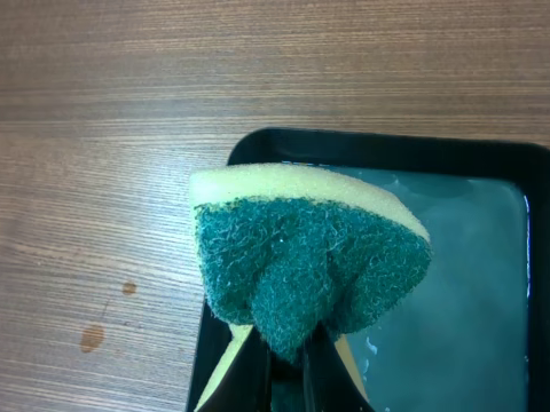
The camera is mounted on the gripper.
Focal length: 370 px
### Is pixel (289, 53) out past 600 mm from the camera?
No

### What distance separates pixel (219, 201) from the camera?
68 mm

### Under 600 mm from the camera, pixel (275, 107)?
Yes

### How far back from the lens is pixel (543, 331)?
191 mm

### Depth estimate for pixel (31, 42), please.
334 mm

### Where along the depth axis is pixel (268, 18), counting from the camera?
289 mm

### From pixel (268, 18), how far is pixel (219, 201)?
265 mm

